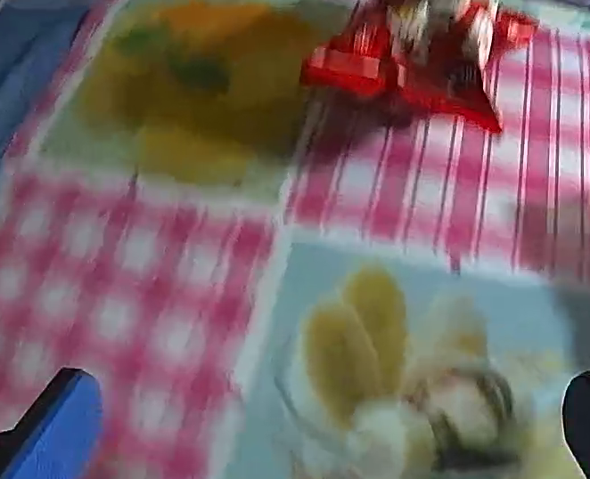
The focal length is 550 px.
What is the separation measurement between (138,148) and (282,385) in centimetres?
11.4

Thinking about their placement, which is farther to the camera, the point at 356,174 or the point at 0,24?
the point at 0,24

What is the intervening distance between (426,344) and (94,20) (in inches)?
8.98

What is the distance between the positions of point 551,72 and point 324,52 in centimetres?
10.3

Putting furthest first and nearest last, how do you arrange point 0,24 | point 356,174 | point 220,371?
point 0,24 → point 356,174 → point 220,371

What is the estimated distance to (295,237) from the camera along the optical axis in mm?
191

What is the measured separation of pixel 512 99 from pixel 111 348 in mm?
182

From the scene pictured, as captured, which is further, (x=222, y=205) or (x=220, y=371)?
(x=222, y=205)

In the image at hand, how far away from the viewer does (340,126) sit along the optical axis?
20.9cm

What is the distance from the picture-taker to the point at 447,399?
0.531 ft

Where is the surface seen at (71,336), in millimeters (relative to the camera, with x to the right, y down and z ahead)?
(-82, 36, 186)

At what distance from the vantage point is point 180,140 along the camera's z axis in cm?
21.6

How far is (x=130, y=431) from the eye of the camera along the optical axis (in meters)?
0.170

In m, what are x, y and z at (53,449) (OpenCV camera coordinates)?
(-0.045, 0.039, 0.088)

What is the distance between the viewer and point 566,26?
0.721ft

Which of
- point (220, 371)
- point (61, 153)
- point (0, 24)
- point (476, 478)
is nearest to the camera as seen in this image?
point (476, 478)

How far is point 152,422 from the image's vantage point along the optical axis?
0.170 meters

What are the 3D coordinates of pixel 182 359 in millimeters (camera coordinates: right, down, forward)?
(-38, 40, 178)

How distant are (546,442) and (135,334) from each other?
14.2cm

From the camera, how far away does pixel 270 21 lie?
0.785 feet

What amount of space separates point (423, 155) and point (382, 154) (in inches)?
0.61

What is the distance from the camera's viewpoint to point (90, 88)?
23.7 cm
